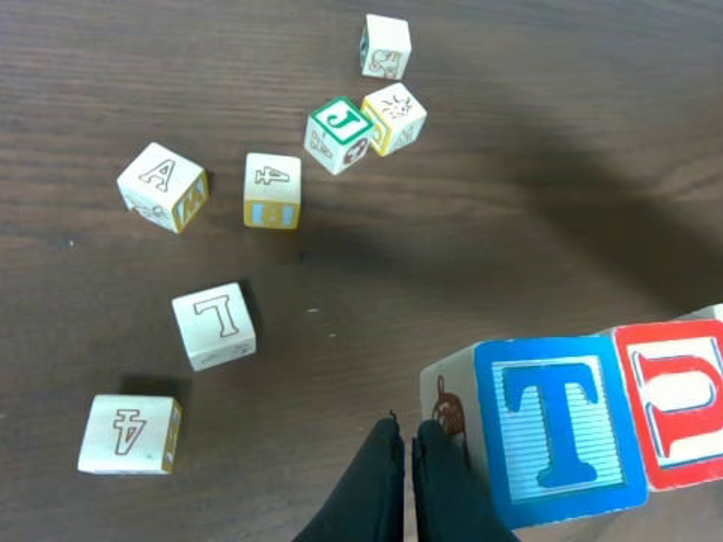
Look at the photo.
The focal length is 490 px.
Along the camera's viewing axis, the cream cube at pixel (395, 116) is 305 mm out.
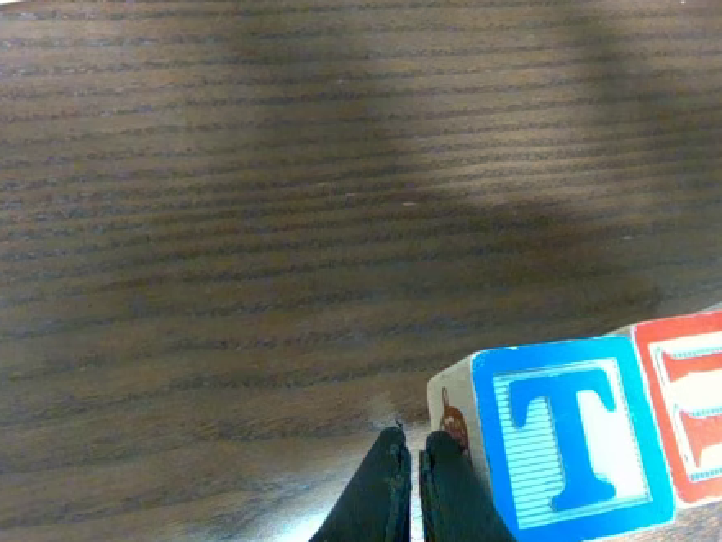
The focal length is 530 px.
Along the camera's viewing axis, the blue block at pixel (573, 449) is 77 mm out.
